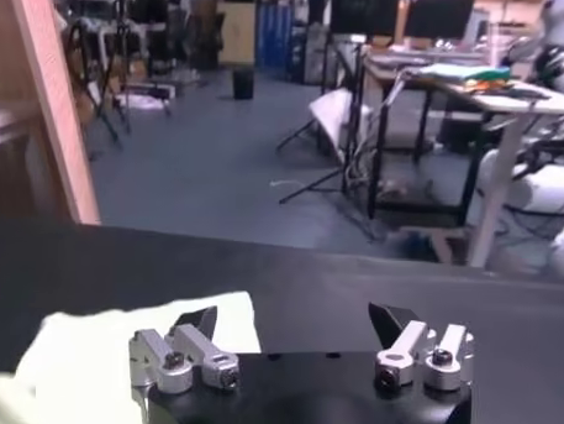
Operator: Is point column 472, row 99 or point column 140, row 239 the nearer one?
Robot: Point column 140, row 239
Operator: What's the extra depth of point column 49, row 221 beyond point column 26, row 356, in m?
Robot: 0.18 meters
Operator: How far does point column 261, row 135 lie from the point of view of this shot, in m?
Robot: 3.61 meters
Operator: which of point column 284, row 194 and point column 478, row 141 does the camera see from farther away
Robot: Point column 284, row 194
Operator: Give the 3D distance separating point column 261, row 135 and point column 140, row 239. (Unit: m)
Robot: 3.24 meters
